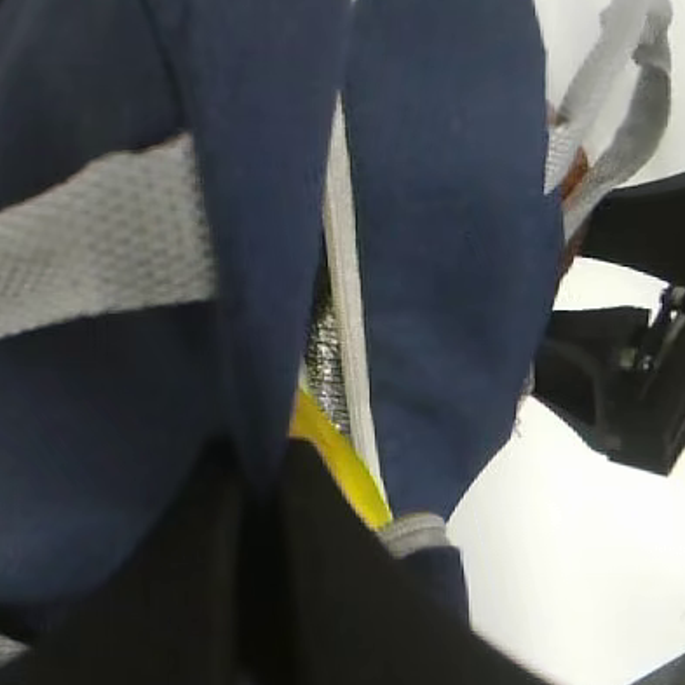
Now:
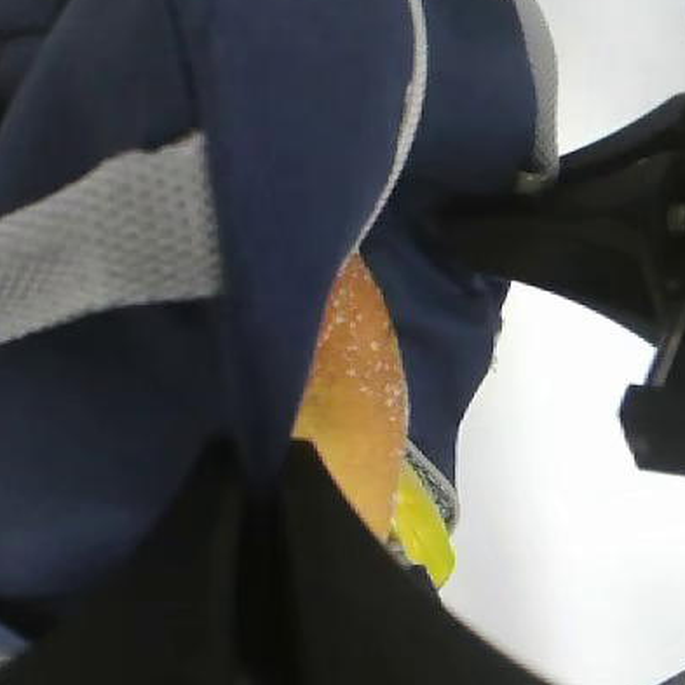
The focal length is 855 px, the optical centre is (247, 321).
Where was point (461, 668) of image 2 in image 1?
on the gripper
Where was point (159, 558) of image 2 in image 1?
on the gripper
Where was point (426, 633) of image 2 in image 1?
on the gripper
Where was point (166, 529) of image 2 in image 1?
on the gripper
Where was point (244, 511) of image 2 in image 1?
on the gripper
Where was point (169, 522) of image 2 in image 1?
on the gripper
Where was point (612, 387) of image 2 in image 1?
hidden
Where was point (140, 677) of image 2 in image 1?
on the gripper
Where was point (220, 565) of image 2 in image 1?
on the gripper
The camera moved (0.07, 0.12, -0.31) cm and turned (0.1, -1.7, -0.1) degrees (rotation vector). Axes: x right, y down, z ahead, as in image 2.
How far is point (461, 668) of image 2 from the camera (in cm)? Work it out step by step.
Same point in image 1: it moves with the camera, so can't triangulate
Depth by eye ~ 6.6 cm
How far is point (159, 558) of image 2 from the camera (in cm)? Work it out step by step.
Same point in image 1: it moves with the camera, so can't triangulate
Depth by eye ~ 8.4 cm
